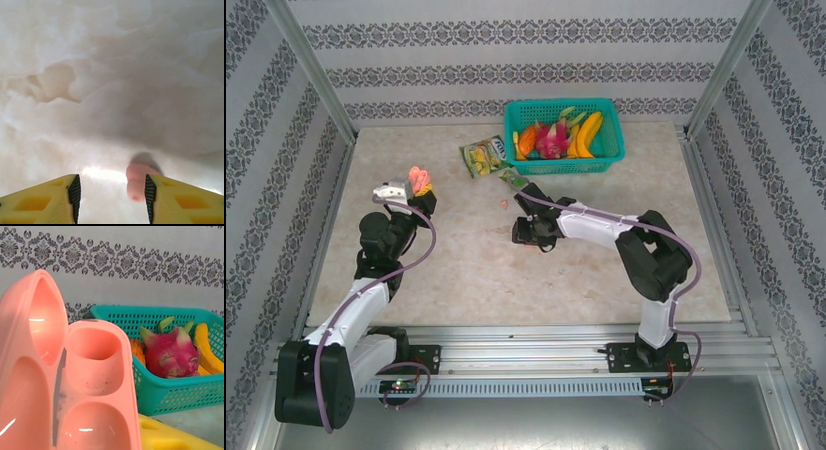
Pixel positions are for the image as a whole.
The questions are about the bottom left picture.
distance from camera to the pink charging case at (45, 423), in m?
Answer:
About 0.066 meters.
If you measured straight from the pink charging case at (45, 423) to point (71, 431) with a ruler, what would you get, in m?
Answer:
About 0.007 meters.
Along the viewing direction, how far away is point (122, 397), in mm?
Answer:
About 71 millimeters.
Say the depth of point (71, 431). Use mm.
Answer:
That's 67 millimeters.
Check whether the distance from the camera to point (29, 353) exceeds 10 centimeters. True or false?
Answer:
False.
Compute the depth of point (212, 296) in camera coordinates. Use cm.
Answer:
71.2 centimeters, roughly.
